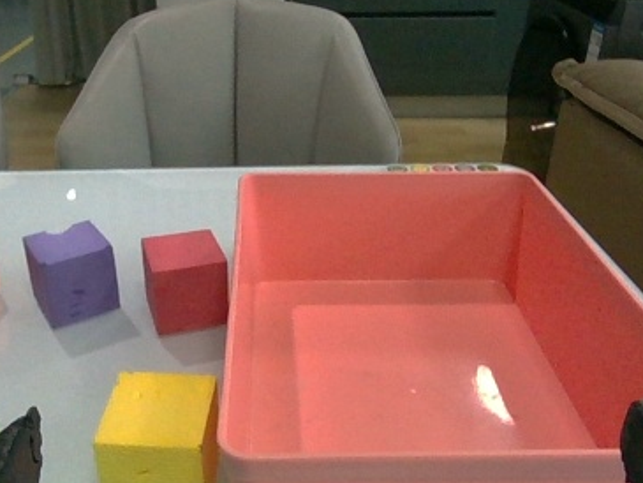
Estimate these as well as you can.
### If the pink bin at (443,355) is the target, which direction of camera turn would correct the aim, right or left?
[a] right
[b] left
[a]

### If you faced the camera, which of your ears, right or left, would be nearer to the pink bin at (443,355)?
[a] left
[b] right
[a]

